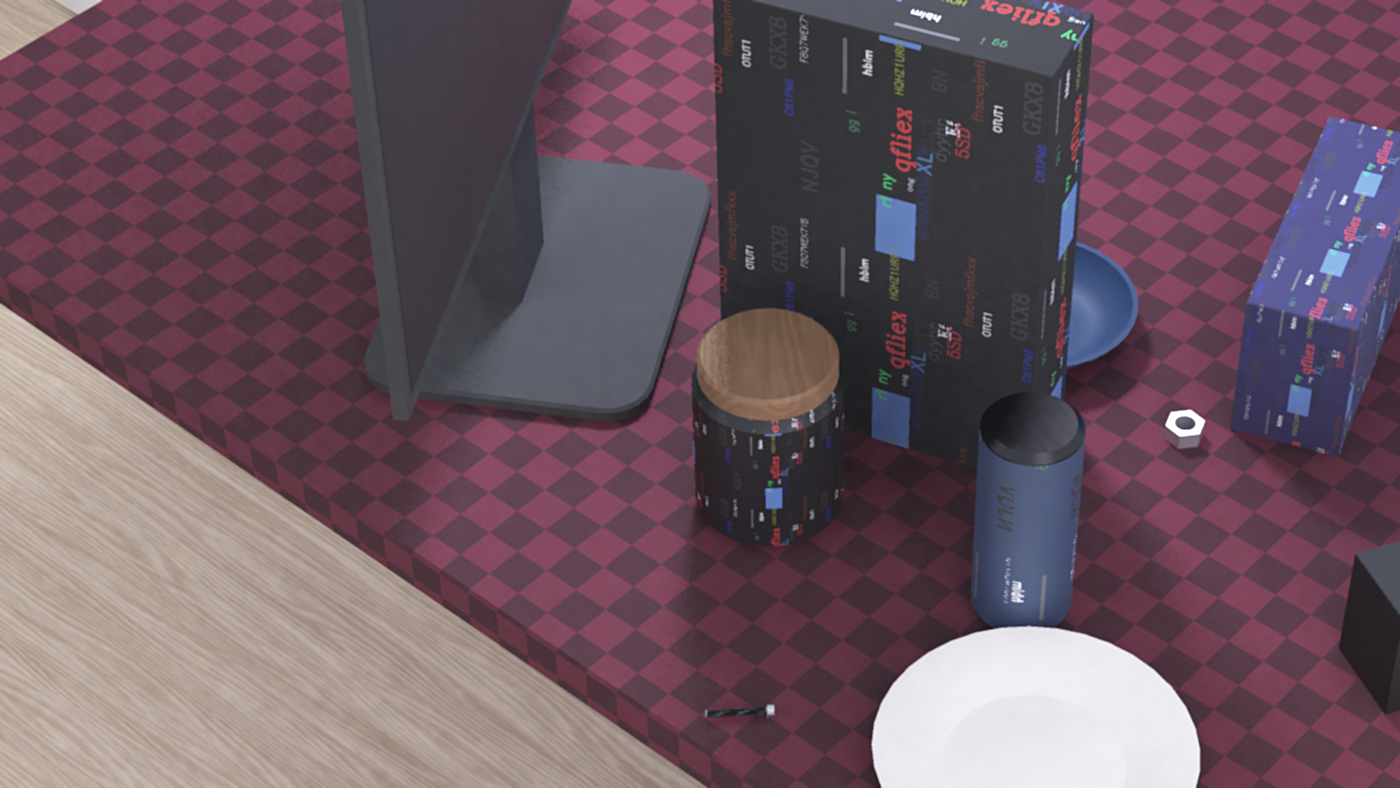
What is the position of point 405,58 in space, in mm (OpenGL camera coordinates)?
(-139, 159, -1464)

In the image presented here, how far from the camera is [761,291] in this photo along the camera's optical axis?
1703 mm

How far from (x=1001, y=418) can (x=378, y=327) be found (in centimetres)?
42.3

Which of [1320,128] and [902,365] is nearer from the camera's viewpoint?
[902,365]

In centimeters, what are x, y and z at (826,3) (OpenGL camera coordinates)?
(6.4, 19.8, -156.8)

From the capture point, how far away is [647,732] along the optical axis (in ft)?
5.274

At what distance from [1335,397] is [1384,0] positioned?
17.27 inches

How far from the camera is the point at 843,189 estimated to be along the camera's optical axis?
162.7 centimetres

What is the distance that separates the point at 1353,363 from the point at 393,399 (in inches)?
20.57

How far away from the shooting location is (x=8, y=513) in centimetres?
287.7

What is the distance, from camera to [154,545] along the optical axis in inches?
111.91

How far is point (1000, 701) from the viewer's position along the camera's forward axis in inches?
62.62

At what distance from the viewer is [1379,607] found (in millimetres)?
1556

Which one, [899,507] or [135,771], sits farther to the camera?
[135,771]

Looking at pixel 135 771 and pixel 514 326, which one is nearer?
pixel 514 326

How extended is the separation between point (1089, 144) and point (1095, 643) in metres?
0.435

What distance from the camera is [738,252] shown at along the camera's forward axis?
5.548 ft
